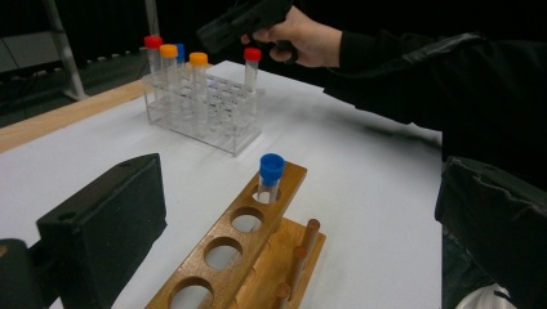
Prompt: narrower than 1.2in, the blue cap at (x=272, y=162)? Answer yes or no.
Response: yes

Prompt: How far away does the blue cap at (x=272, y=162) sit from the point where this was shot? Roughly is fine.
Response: 7in

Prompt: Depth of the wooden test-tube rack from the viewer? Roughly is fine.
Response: 9in

